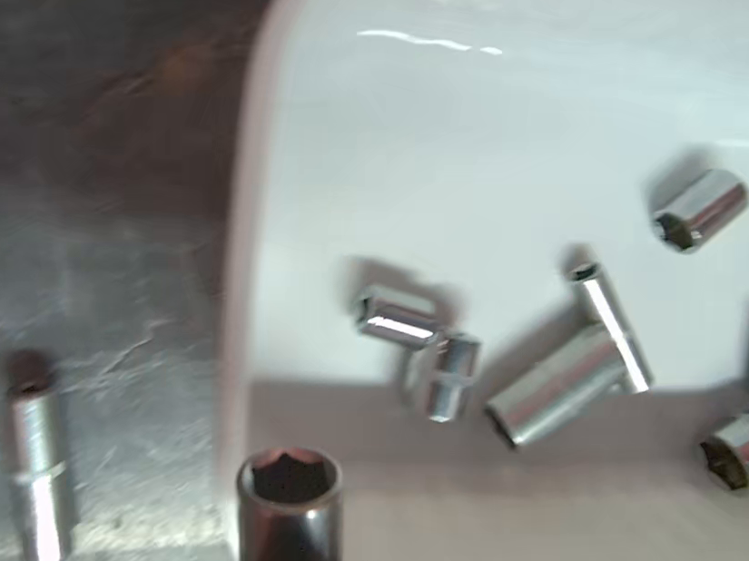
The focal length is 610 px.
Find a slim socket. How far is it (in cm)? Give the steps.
Position in the image: (713, 201)
Opposite edges: (663, 241), (739, 179)
Span in pixels = sqrt((739 - 663)^2 + (241 - 179)^2) = 98 px
Actual span ≈ 3.5 cm
Distance from the camera = focal length * actual span / span in pixels = 610 * 3.5 / 98 = 21.8 cm
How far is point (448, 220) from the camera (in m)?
0.200
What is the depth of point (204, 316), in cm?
18.9
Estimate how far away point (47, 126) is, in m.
0.172
